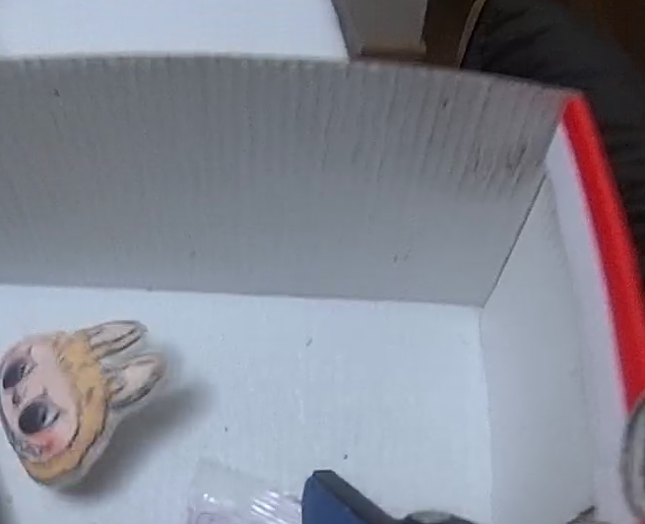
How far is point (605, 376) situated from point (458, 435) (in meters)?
0.096

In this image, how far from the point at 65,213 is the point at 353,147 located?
0.096 m

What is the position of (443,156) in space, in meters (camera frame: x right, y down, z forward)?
(0.035, -0.030, 0.208)

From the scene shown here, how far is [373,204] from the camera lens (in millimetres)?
226

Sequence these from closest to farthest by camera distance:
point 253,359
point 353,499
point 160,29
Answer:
point 353,499
point 253,359
point 160,29

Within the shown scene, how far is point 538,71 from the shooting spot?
0.336 m

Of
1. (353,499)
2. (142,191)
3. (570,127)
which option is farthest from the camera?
(142,191)

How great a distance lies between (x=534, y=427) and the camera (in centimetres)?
20.3

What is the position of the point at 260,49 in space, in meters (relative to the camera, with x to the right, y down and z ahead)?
(-0.028, -0.105, 0.353)

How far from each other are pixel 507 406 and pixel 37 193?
0.541 ft

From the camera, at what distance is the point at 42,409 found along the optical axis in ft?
0.681

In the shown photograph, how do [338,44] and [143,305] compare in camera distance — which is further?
[338,44]

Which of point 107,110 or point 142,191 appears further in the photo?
point 142,191

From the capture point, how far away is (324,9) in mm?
378

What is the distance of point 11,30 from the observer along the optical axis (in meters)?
0.354

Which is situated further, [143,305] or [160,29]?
[160,29]

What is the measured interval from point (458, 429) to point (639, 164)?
0.130m

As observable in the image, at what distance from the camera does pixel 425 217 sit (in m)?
0.231

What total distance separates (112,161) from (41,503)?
112mm

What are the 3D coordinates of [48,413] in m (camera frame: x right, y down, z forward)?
(-0.082, 0.046, 0.207)

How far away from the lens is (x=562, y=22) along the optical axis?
33.7 centimetres

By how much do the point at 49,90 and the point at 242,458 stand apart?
0.427 feet

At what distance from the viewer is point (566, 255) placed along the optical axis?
18.7cm
